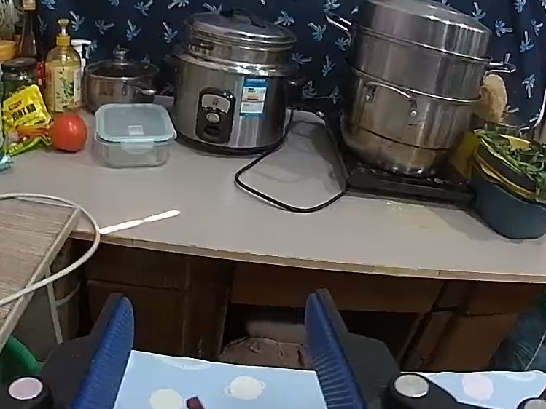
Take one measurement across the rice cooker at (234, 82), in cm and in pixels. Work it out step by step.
Physical span ≈ 22.3 cm
Edge pixels: (176, 79), (288, 85)
Span in the image = √((288 − 176)² + (85 − 79)²) = 112 px
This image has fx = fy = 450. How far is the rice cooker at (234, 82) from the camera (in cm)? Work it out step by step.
Depth = focal length × physical span ÷ span in the image = 450 × 22.3 ÷ 112 = 89.6 cm
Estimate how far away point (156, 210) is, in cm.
71.0
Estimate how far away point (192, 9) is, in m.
1.054
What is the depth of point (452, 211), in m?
0.805
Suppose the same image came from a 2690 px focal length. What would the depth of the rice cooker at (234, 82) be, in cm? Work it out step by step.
Depth = focal length × physical span ÷ span in the image = 2690 × 22.3 ÷ 112 = 535.6 cm
